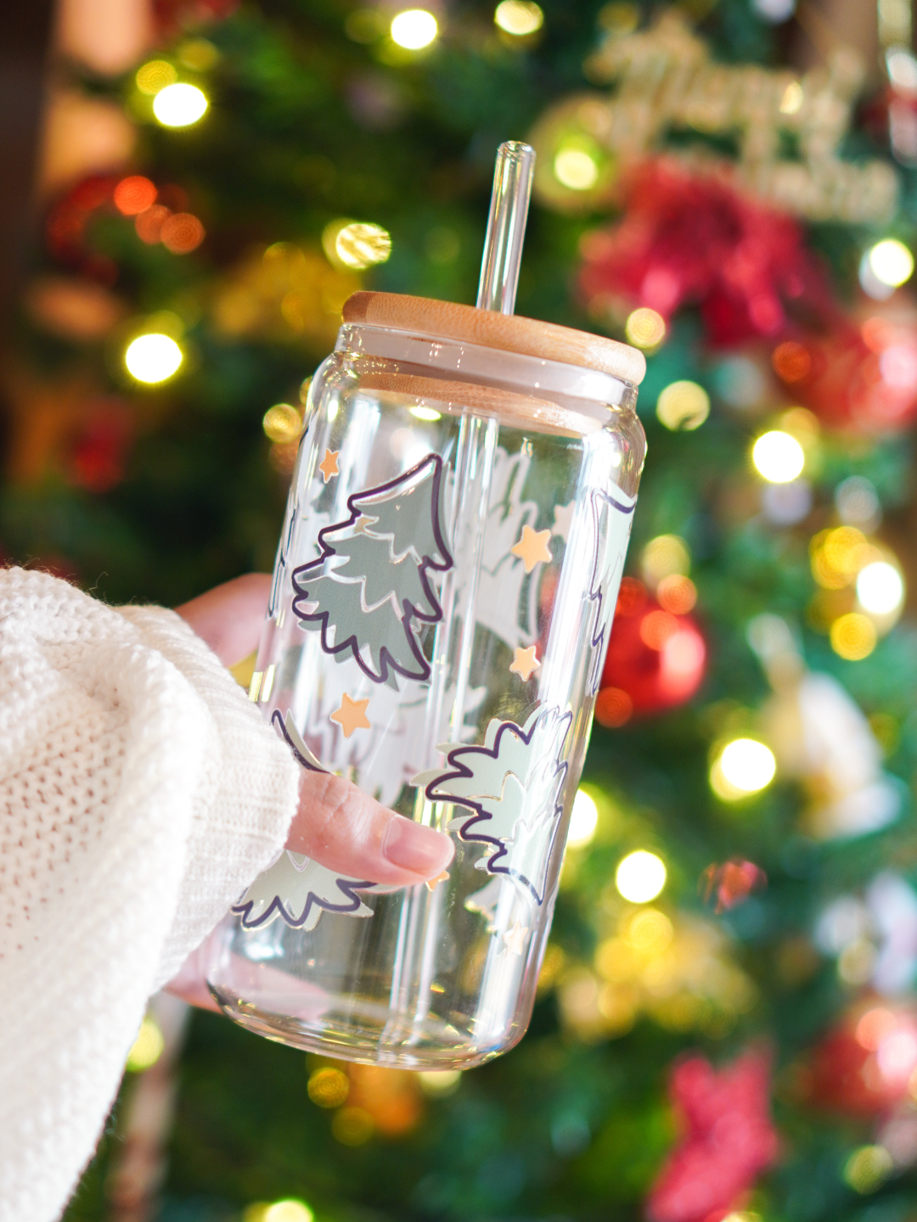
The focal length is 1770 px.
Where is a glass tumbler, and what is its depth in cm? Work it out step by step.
Pixel: (434, 671)
Edge pixels: (379, 1062), (489, 316)
Size in pixels = √((489 − 379)² + (1062 − 316)²) = 754 px
True size ≈ 15.3 cm
Depth = focal length × true size ÷ size in pixels = 1770 × 15.3 ÷ 754 = 35.9 cm
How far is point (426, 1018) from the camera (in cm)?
36.1
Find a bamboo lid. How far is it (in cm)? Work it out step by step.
Pixel: (497, 331)
Edge pixels: (346, 302), (644, 363)
Size in pixels = √((644 − 346)² + (363 − 302)²) = 304 px
True size ≈ 5.8 cm
Depth = focal length × true size ÷ size in pixels = 1770 × 5.8 ÷ 304 = 33.8 cm
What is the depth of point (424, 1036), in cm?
35.9
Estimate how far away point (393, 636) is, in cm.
35.0
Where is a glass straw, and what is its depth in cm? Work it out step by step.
Pixel: (506, 227)
Edge pixels: (494, 310), (517, 141)
Size in pixels = √((517 − 494)² + (310 − 141)²) = 171 px
True size ≈ 3.5 cm
Depth = focal length × true size ÷ size in pixels = 1770 × 3.5 ÷ 171 = 36.2 cm
